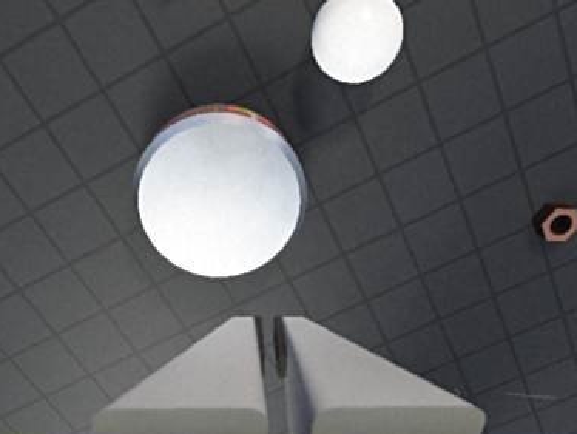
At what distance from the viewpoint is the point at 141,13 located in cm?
22.0

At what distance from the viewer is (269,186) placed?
222 millimetres

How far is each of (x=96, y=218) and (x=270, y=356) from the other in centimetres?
13.9

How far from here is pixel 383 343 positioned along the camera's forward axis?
30.7cm

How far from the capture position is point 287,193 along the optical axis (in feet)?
0.737

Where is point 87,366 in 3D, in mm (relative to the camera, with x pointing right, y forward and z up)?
(-129, 285, -96)

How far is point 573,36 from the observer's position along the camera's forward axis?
0.252m

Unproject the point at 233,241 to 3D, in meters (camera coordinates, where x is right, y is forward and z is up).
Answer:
(-0.027, 0.230, -0.012)

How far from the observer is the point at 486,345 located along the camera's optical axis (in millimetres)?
317

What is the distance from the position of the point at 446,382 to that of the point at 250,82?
0.773 feet

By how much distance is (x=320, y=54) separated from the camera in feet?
0.696

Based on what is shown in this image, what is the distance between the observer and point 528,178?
27.8cm
